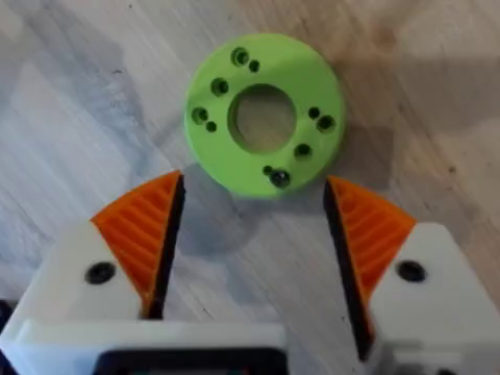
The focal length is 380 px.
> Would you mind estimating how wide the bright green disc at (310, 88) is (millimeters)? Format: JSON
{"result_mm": 85}
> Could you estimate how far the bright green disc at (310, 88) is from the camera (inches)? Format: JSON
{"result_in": 8}
